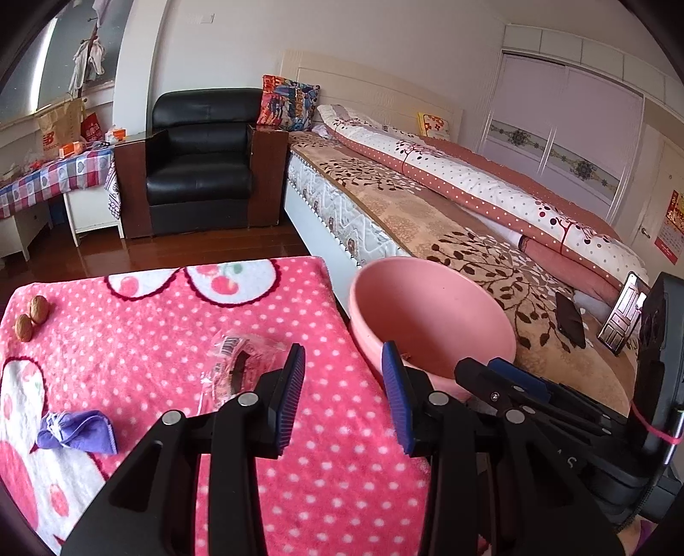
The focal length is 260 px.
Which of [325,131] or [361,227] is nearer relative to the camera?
[361,227]

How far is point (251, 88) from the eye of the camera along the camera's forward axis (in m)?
1.333

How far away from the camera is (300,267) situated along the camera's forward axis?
0.344m

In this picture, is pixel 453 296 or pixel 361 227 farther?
pixel 361 227

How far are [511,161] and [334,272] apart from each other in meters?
2.556

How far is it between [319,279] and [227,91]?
1.684 meters

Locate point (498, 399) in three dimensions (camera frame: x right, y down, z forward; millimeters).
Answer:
(83, 63, 113)

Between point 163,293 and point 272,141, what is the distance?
1107mm

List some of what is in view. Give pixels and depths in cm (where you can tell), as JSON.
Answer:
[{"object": "crumpled purple wrapper", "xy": [77, 435]}, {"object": "clear plastic wrapper", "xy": [233, 361]}, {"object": "pink polka-dot table cover", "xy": [150, 333], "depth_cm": 22.0}, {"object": "black armchair", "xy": [201, 171], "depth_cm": 107.4}, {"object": "pink trash bucket", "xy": [431, 311], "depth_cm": 41.4}, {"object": "checked side table", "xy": [46, 178]}]

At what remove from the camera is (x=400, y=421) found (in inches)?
3.09

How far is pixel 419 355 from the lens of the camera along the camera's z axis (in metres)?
0.455

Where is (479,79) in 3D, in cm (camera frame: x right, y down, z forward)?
(143.4, -212.1, 186.1)

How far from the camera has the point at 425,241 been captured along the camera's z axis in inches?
20.51

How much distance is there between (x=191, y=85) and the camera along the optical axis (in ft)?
3.856

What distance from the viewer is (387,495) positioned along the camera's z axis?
15.0cm

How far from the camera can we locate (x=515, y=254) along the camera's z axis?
51.5 cm

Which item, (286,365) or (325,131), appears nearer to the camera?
(286,365)

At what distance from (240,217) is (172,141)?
721mm
